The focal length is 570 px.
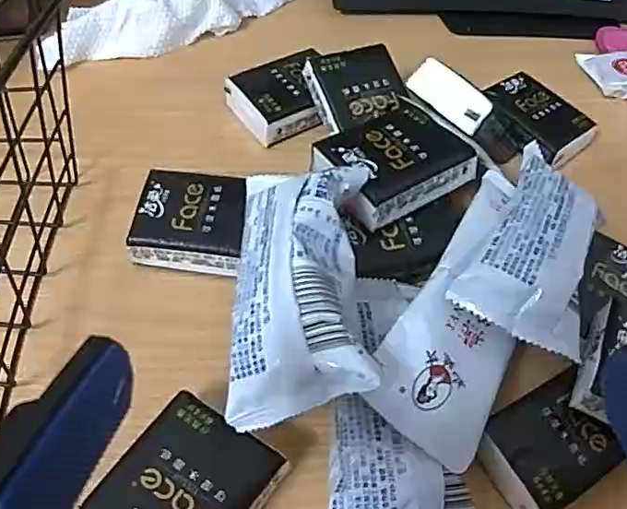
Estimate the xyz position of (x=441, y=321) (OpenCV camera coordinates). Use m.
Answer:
(0.047, 0.025, 0.206)

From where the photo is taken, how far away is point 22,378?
0.221 m

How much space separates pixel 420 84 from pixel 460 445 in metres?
0.177

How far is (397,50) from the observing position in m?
0.372

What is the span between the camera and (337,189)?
8.71 inches

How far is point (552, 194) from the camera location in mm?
239

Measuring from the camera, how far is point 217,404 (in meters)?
0.221

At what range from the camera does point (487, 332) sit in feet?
0.706

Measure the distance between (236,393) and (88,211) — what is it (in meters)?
0.137

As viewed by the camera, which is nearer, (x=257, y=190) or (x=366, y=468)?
(x=366, y=468)

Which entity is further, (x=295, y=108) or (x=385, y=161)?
(x=295, y=108)

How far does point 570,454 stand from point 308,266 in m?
0.122

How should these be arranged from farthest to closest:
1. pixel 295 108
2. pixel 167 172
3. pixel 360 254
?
pixel 295 108
pixel 167 172
pixel 360 254

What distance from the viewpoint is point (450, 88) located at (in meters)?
0.265

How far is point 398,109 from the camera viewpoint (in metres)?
0.264

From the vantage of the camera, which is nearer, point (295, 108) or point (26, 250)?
point (26, 250)

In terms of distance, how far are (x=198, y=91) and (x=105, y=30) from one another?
3.46 inches

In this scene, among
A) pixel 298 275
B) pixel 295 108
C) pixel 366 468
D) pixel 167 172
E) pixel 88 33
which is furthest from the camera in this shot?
pixel 88 33

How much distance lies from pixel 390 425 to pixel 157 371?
0.099 m

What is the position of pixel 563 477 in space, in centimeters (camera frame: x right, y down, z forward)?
(8.9, 8.5, 18.3)

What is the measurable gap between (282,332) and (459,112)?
0.138m

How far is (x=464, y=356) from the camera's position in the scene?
0.666 feet

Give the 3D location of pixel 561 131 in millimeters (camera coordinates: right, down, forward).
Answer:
(142, -68, 297)
